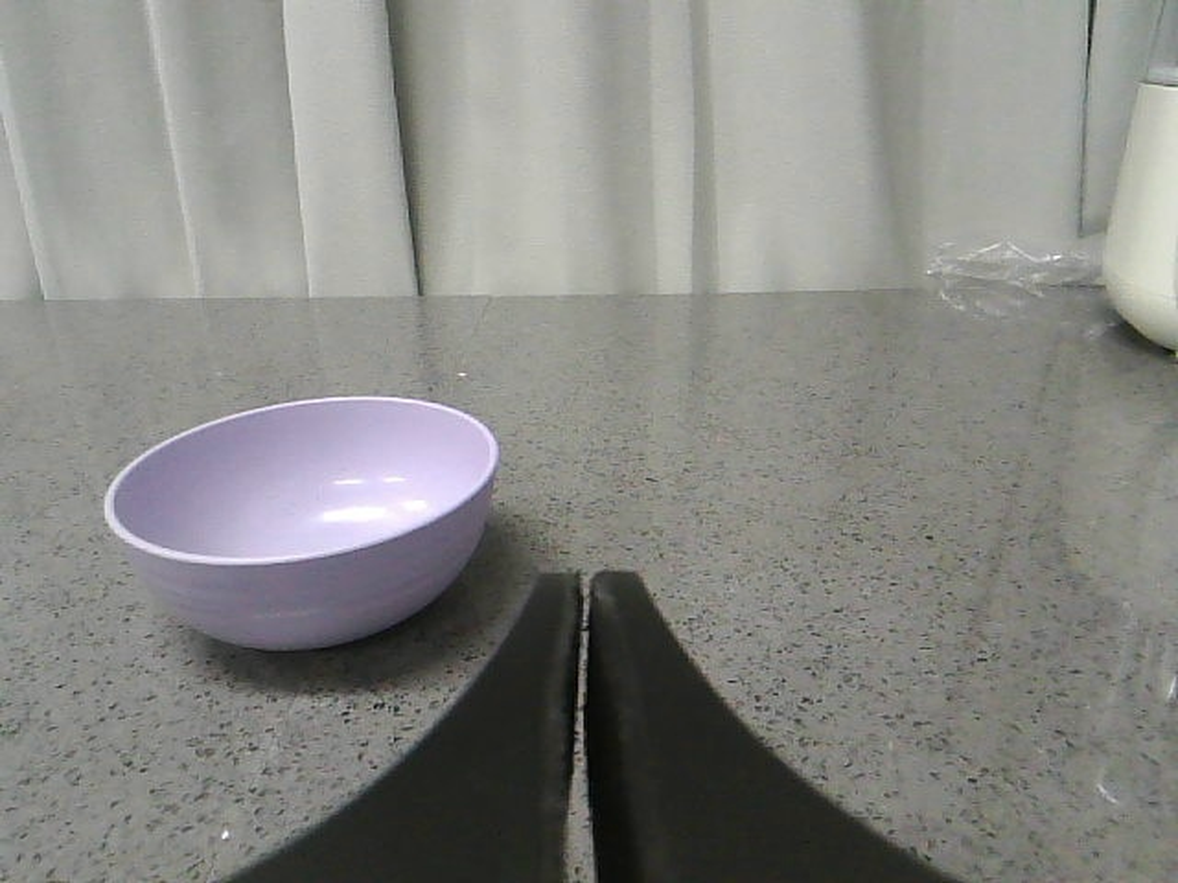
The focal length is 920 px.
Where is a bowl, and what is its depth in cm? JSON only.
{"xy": [304, 517], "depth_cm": 37.3}
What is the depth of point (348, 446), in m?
0.383
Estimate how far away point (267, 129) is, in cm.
75.2
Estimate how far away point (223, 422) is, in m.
0.368
